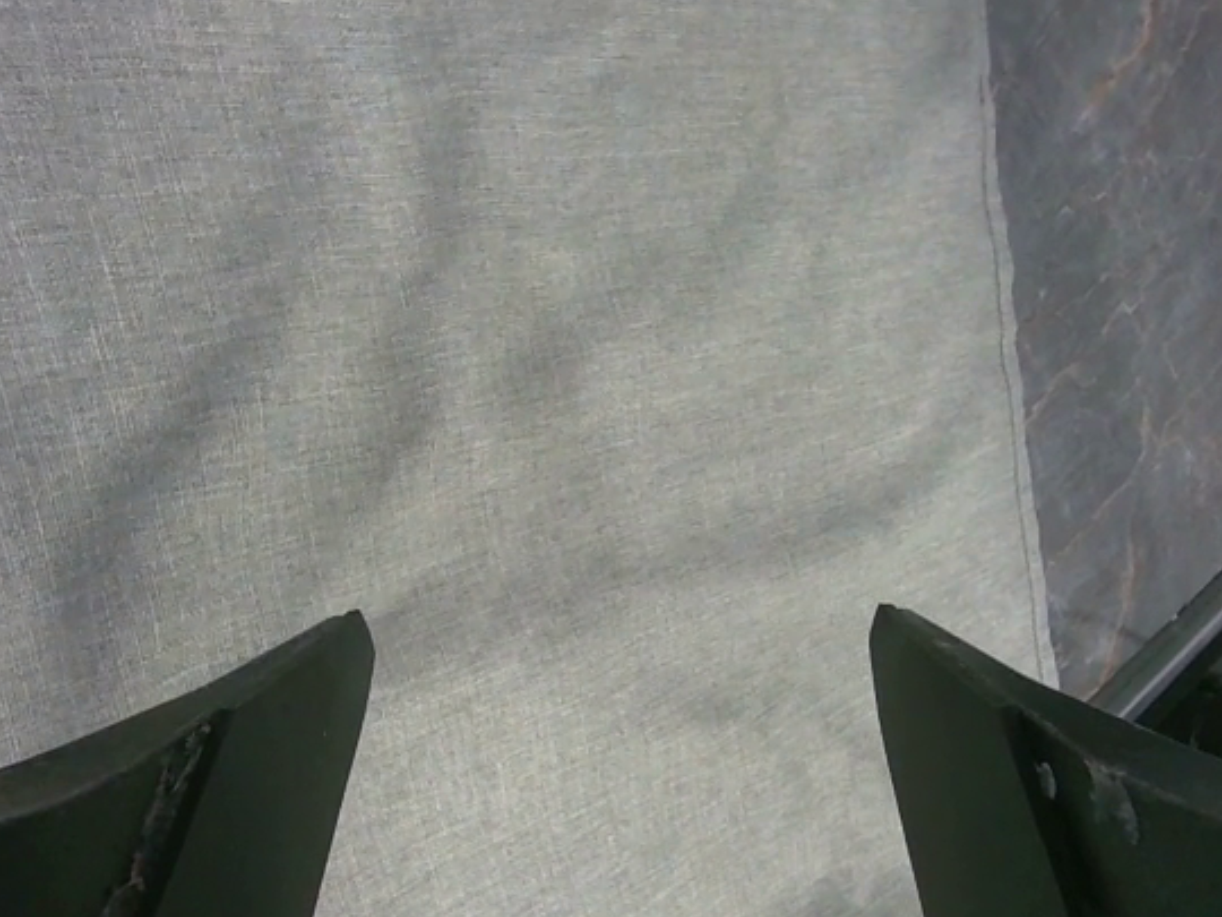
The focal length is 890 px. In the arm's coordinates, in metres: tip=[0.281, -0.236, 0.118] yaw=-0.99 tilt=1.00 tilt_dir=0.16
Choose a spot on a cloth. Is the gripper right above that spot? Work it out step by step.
Cloth: at (537, 320)
Spot straight below the gripper: (408, 590)
Gap right in the picture ≈ 0.038 m
Gap up in the picture ≈ 0.077 m
Picture right, in the arm's axes = (cos(yaw), sin(yaw)) = (cos(-0.99), sin(-0.99)) = (0.549, -0.836)
Picture up, in the arm's axes = (-sin(yaw), cos(yaw)) = (0.836, 0.549)
Move = gap right × picture right + gap up × picture up = 0.038 × (0.549, -0.836) + 0.077 × (0.836, 0.549) = (0.085, 0.011) m
Goal = tip + move = (0.281, -0.236) + (0.085, 0.011) = (0.366, -0.225) m
Length of the move = √(0.085² + 0.011²) = 0.086 m
Lined up (within 0.02 m)? 0.086 ≥ 0.02, so no
